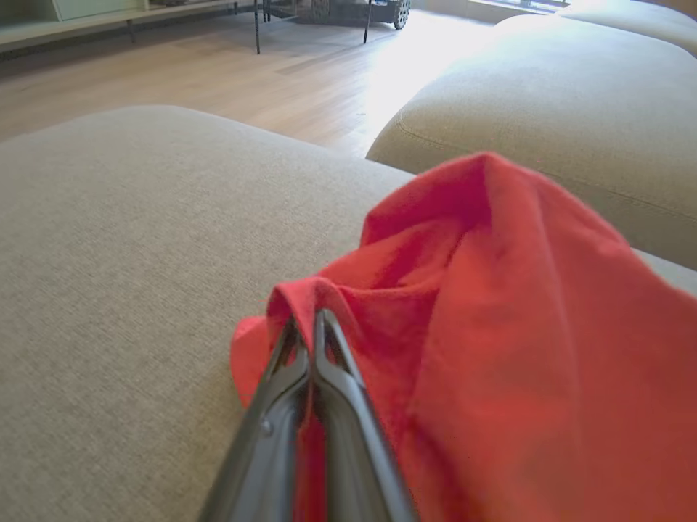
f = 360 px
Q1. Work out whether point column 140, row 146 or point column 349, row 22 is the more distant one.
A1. point column 349, row 22

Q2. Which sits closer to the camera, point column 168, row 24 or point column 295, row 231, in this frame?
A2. point column 295, row 231

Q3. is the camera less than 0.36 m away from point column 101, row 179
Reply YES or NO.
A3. YES

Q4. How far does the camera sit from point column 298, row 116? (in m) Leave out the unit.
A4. 1.32

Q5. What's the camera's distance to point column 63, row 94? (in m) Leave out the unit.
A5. 1.32

